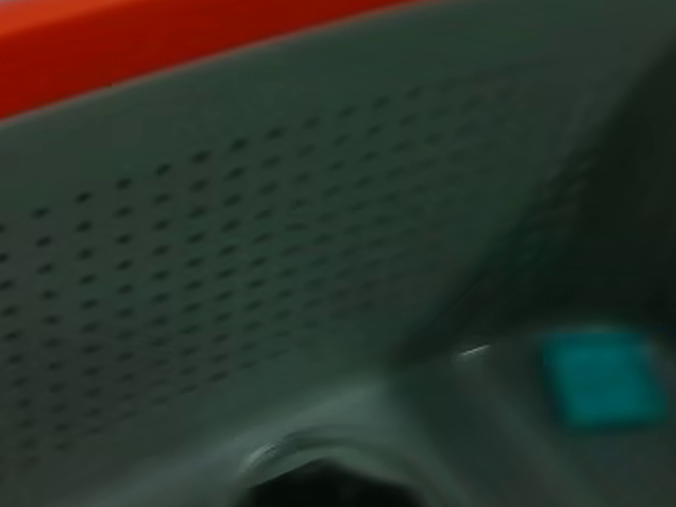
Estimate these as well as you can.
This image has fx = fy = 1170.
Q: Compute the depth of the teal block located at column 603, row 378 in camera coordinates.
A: 406 millimetres
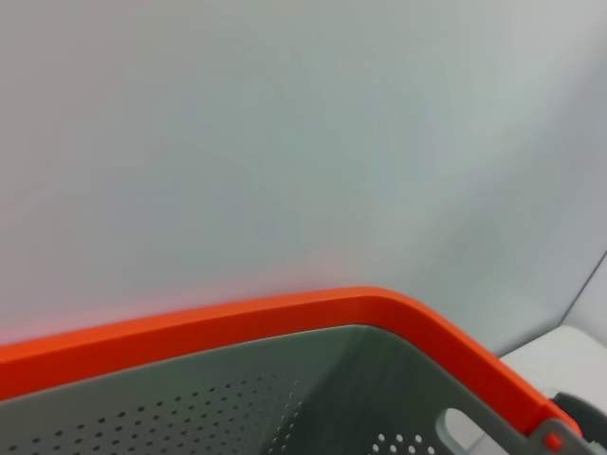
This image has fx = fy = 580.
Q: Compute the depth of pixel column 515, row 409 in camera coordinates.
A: 315 millimetres
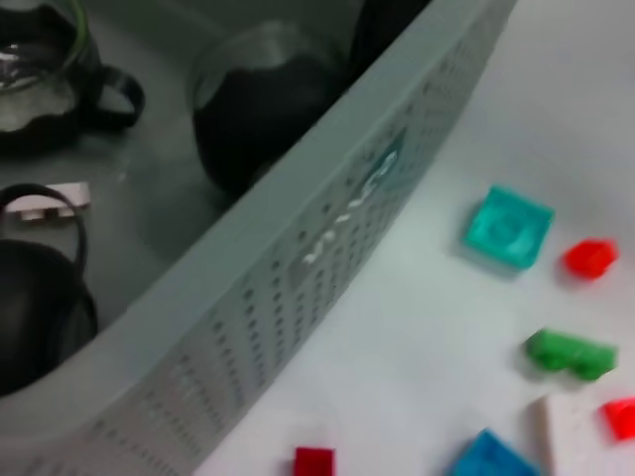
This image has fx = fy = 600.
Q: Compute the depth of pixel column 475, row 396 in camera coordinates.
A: 254 millimetres
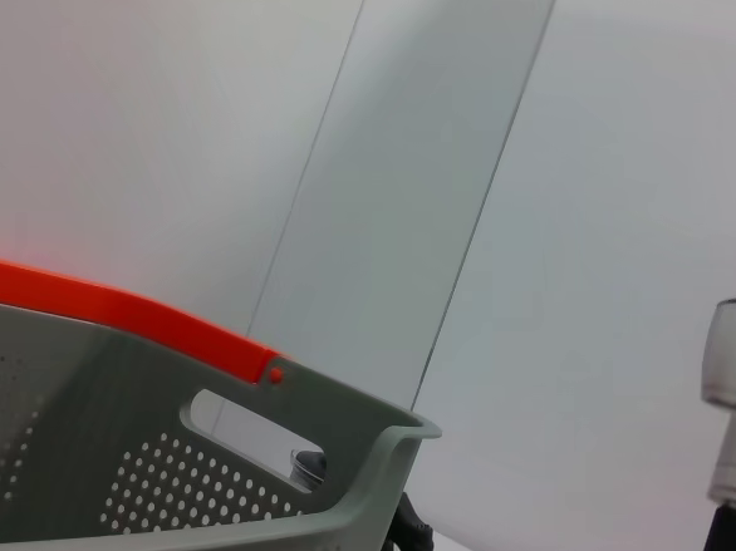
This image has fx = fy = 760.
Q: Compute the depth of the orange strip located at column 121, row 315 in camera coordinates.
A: 482 millimetres
